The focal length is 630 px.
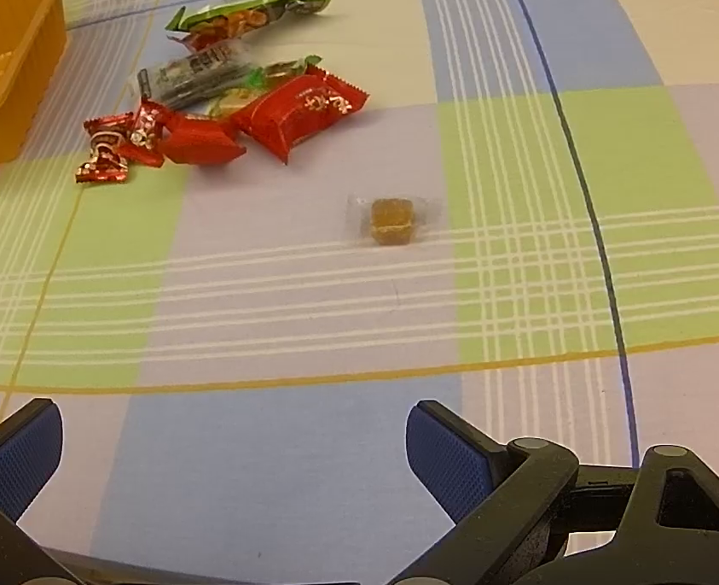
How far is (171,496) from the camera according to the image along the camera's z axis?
0.830 ft

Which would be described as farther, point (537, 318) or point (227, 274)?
point (227, 274)

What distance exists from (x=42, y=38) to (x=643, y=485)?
48.3 centimetres

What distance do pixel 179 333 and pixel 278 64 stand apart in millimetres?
193

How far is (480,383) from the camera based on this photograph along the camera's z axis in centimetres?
26.8

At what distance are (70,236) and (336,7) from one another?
0.850 ft

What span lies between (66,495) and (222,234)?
0.515ft

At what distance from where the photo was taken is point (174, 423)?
273 millimetres

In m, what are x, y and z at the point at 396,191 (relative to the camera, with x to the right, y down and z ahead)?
(0.020, -0.053, 0.335)

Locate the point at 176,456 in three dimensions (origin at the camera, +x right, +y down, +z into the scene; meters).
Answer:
(-0.077, 0.072, 0.263)

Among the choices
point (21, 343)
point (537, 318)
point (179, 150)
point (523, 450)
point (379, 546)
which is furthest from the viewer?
point (179, 150)

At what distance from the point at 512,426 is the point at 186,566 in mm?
143

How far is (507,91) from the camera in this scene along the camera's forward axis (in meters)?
0.370

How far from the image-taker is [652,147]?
12.98 inches

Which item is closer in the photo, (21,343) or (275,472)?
(275,472)

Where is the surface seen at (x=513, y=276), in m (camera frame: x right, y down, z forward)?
(0.073, -0.007, 0.296)

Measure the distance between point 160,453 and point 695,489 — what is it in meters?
0.232

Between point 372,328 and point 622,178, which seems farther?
point 622,178

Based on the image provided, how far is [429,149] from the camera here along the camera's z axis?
0.350 m

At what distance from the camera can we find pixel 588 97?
1.176ft

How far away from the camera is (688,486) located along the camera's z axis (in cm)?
8.2

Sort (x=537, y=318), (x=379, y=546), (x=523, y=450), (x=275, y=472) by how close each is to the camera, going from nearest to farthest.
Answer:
(x=523, y=450) < (x=379, y=546) < (x=275, y=472) < (x=537, y=318)

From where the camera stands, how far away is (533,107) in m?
0.359
